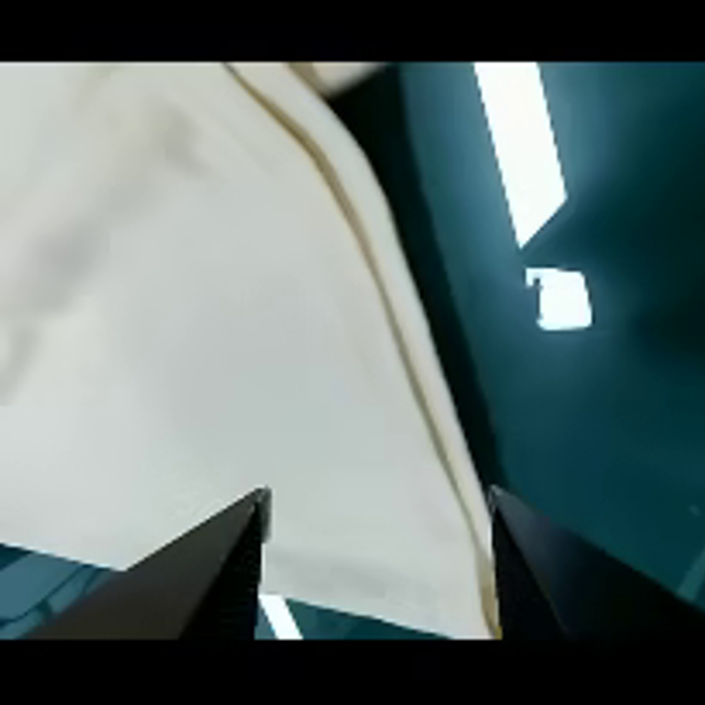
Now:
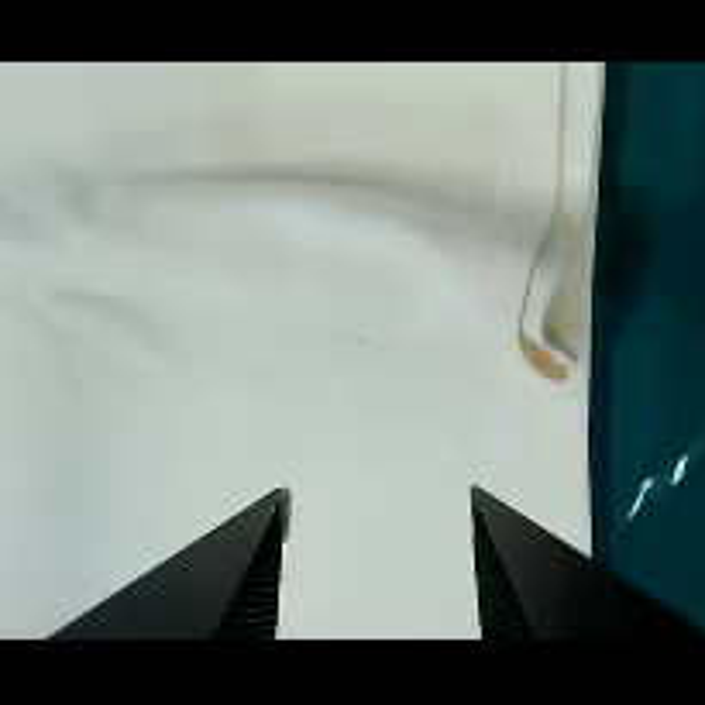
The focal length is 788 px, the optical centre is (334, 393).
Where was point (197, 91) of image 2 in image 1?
out of view
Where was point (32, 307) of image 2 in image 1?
out of view
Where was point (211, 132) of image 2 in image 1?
out of view
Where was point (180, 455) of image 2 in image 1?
[43, 320]
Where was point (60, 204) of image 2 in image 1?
out of view
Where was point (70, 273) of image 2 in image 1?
out of view
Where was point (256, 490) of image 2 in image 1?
[118, 340]
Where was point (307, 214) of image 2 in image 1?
out of view
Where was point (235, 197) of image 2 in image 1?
out of view
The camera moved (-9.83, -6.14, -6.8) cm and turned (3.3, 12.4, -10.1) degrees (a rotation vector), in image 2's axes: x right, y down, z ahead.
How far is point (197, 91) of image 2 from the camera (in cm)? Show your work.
In image 1: out of view, so can't triangulate
Depth ≈ 26.4 cm
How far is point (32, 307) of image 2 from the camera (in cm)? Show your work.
In image 1: out of view, so can't triangulate
Depth ≈ 33.2 cm
